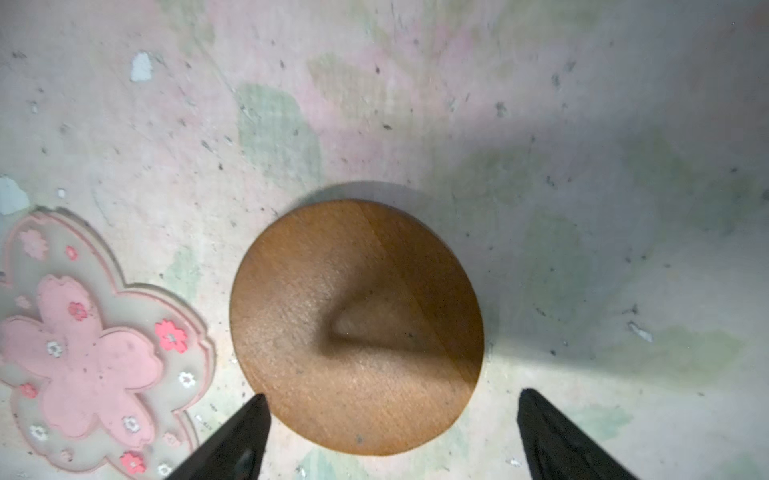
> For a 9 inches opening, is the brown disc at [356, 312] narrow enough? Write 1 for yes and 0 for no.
1
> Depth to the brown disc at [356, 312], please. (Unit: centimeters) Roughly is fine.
Estimated at 11 centimeters.
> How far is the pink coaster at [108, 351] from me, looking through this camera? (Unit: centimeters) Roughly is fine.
Roughly 15 centimeters.
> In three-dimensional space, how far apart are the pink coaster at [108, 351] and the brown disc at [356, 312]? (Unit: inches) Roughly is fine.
I get 6 inches.
